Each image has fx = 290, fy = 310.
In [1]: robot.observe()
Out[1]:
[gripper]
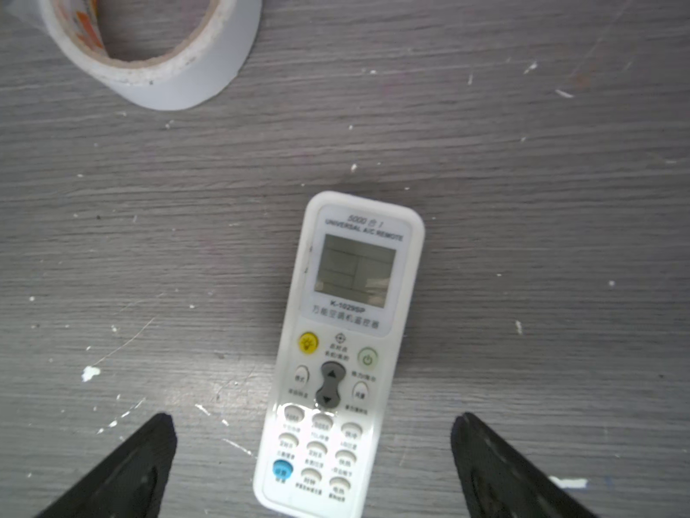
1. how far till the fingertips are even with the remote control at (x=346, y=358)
2.9 cm
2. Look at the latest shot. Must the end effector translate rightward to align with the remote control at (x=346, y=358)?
yes
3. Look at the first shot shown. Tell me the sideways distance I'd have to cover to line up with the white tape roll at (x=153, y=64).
left by 6.4 cm
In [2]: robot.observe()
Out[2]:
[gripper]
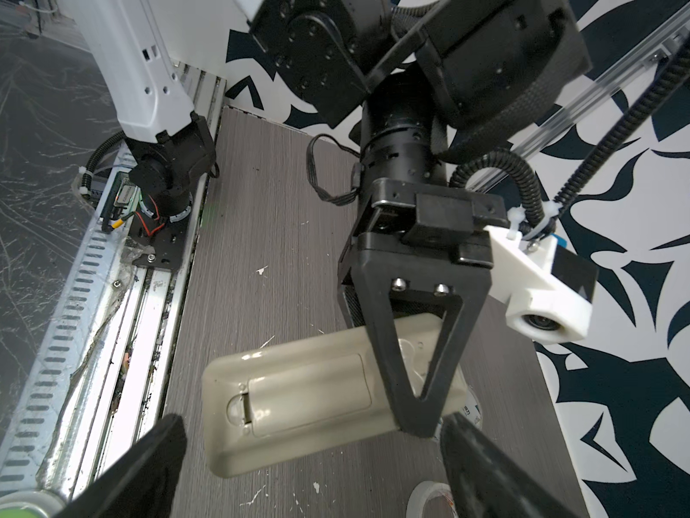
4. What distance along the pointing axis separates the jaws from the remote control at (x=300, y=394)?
3.4 cm
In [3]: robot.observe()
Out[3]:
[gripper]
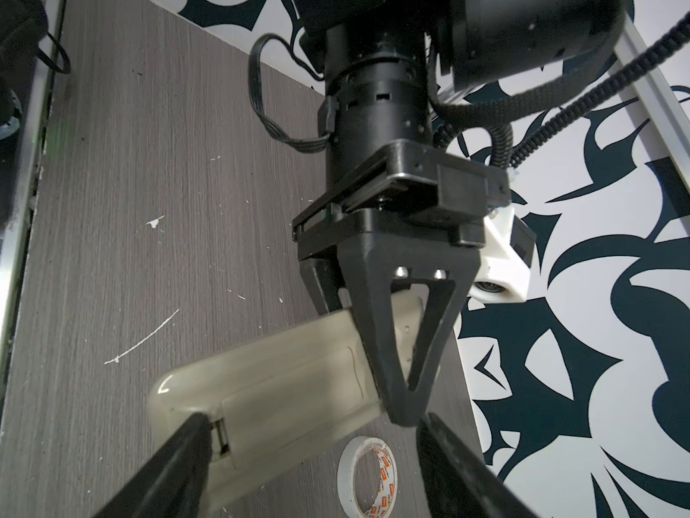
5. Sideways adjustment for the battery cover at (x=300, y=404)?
left by 0.5 cm
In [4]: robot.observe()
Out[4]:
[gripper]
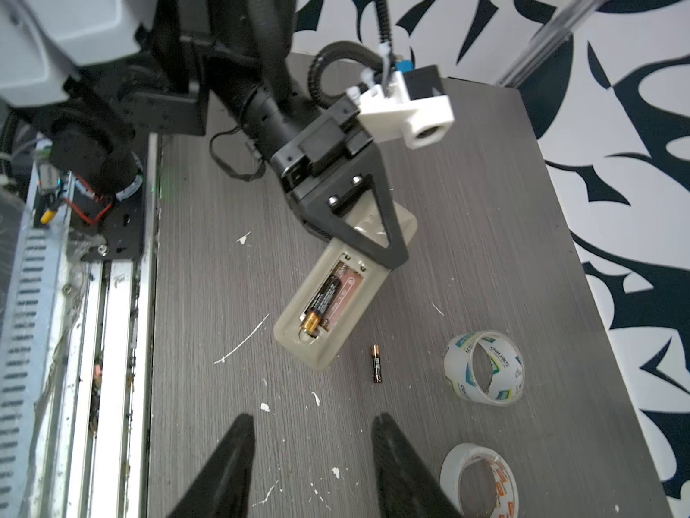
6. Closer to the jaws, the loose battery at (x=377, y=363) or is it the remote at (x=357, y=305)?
the remote
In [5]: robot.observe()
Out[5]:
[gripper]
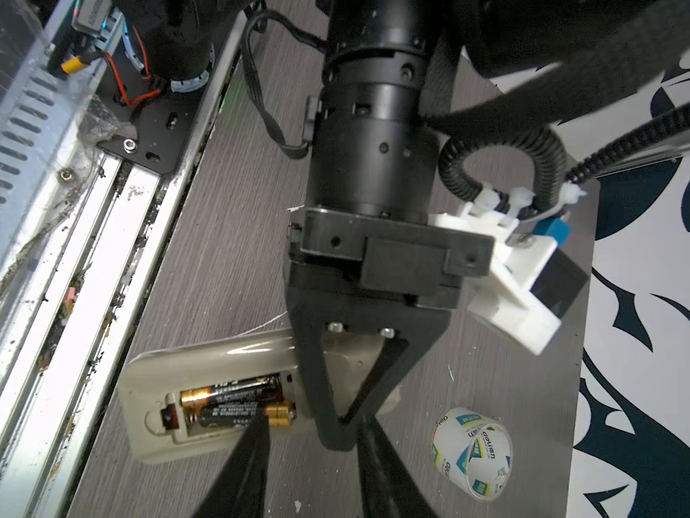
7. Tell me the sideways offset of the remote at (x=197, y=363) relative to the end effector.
left by 5.1 cm
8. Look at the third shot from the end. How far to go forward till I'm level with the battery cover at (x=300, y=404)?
1.5 cm
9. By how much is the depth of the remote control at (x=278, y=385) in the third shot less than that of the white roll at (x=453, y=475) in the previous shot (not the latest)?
22.9 cm
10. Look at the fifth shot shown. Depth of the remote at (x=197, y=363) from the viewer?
13.1 cm
